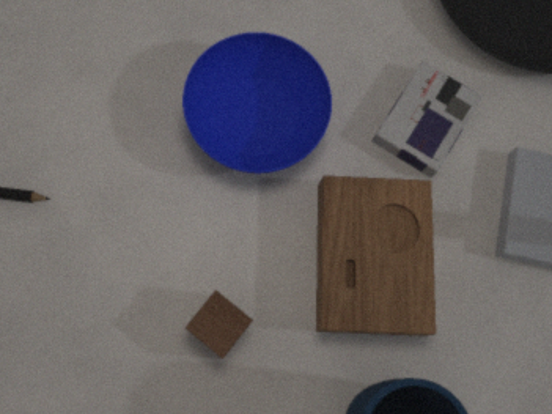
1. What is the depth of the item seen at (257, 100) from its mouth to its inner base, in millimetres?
29mm
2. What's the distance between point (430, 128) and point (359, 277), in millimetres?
119mm
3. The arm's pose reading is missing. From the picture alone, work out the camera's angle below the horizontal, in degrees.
76 degrees
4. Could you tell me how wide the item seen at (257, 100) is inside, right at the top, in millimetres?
98mm
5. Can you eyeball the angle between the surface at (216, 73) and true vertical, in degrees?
42 degrees
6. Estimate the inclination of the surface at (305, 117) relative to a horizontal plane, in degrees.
42 degrees
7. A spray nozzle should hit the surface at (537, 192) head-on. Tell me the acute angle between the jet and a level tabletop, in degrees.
90 degrees
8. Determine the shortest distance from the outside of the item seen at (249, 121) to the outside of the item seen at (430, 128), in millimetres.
37mm
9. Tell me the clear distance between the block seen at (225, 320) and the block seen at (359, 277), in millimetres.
43mm
